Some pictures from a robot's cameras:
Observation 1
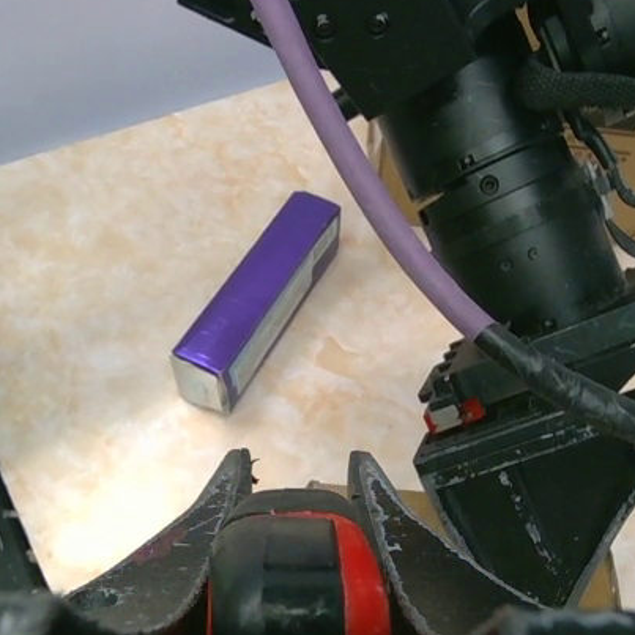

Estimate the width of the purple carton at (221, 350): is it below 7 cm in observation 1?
yes
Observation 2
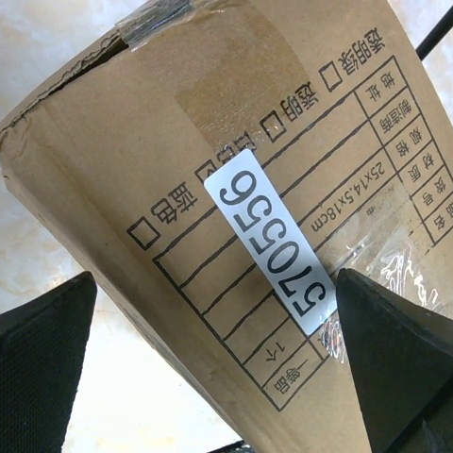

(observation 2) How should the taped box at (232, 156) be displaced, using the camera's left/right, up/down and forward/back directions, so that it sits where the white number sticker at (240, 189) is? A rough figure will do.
right by 0 cm, then down by 1 cm, then forward by 0 cm
